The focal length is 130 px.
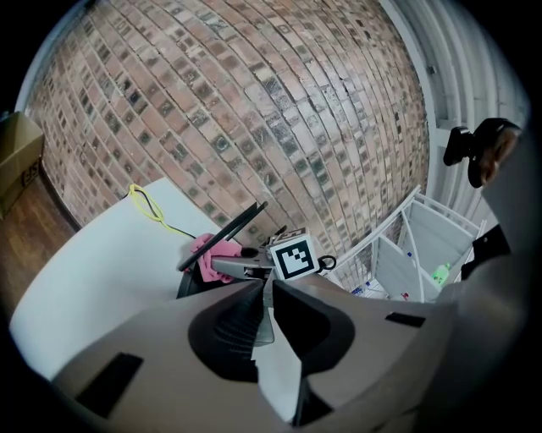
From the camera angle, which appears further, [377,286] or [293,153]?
[377,286]

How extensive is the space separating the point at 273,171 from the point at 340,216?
1.433 feet

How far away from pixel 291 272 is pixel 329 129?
20.27 inches

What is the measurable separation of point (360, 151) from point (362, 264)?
1.050m

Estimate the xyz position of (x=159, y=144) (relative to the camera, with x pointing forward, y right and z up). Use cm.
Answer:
(30.9, -36.4, 23.2)

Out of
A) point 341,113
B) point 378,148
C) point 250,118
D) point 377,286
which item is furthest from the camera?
point 377,286

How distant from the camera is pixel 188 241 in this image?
304mm

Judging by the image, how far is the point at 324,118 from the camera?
0.393m

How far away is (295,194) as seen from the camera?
0.516 meters

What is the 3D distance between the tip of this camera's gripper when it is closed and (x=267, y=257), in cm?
11.2

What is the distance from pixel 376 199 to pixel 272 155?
0.695 meters

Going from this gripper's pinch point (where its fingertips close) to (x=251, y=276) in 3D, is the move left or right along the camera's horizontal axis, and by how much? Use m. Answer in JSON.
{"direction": "left", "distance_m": 0.043}

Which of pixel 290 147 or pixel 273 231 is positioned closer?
pixel 290 147

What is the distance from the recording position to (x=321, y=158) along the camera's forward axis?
466mm

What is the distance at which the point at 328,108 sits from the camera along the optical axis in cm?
37.6

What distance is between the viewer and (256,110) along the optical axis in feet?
1.116

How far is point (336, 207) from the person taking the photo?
601 mm

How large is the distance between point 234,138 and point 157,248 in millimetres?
373

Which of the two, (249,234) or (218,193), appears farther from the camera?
(249,234)

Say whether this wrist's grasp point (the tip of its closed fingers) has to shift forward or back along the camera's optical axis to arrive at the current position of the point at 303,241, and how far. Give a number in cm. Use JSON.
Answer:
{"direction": "forward", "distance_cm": 8.4}

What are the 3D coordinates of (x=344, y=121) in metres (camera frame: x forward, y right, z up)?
(0.409, 0.298, 0.380)

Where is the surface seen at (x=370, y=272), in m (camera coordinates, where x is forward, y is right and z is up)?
(1.216, 1.185, -0.695)

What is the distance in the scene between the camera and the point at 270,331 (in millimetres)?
268

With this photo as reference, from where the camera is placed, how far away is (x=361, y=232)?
0.760m

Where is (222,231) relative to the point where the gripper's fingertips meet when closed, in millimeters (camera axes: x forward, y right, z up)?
(98, -90, 25)

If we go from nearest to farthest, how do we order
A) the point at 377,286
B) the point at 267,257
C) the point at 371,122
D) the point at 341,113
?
the point at 267,257
the point at 341,113
the point at 371,122
the point at 377,286

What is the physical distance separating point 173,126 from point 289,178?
0.443 m
